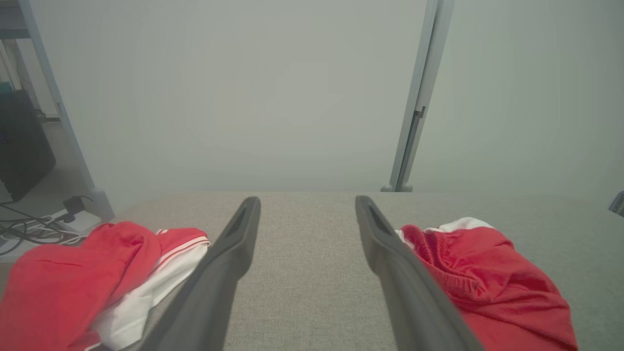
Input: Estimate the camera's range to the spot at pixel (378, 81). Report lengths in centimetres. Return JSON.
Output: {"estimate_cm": 67.2}
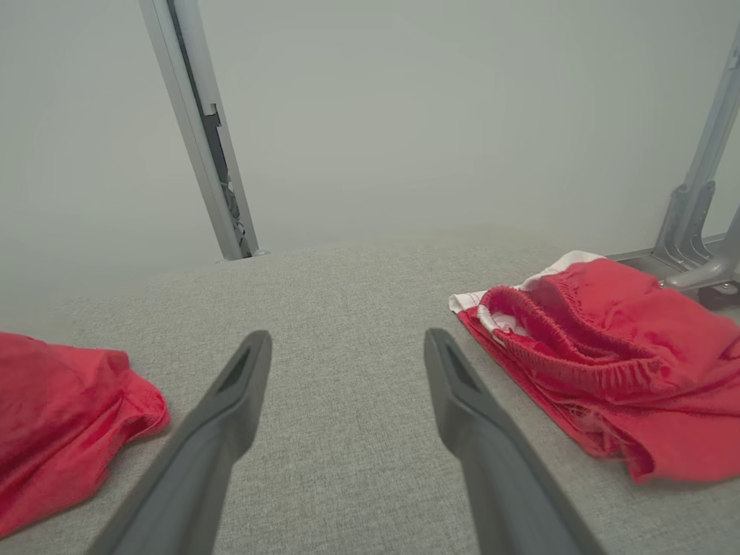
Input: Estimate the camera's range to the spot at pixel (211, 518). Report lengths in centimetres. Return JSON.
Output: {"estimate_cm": 6.2}
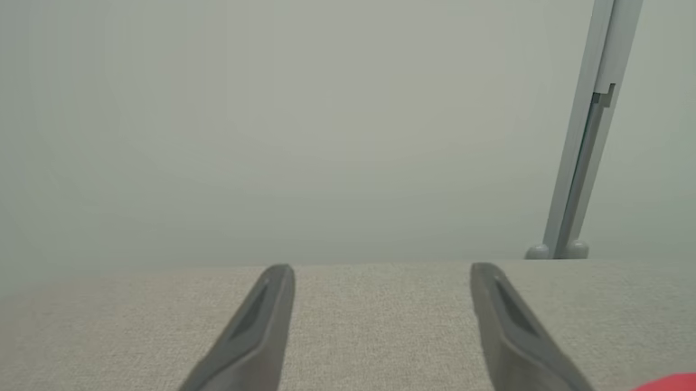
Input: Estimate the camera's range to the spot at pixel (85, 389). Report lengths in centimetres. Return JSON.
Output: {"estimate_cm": 27.6}
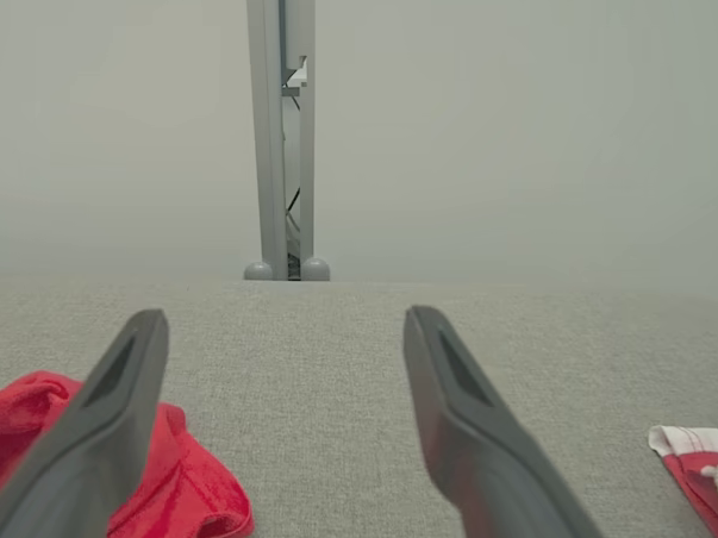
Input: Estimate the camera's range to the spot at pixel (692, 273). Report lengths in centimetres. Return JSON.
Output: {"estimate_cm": 82.5}
